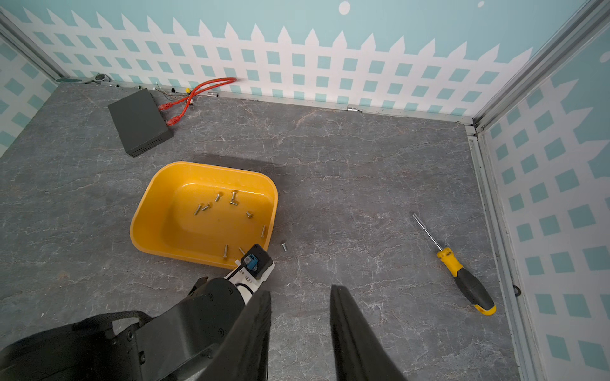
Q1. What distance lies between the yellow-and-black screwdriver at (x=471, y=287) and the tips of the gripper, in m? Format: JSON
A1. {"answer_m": 0.403}

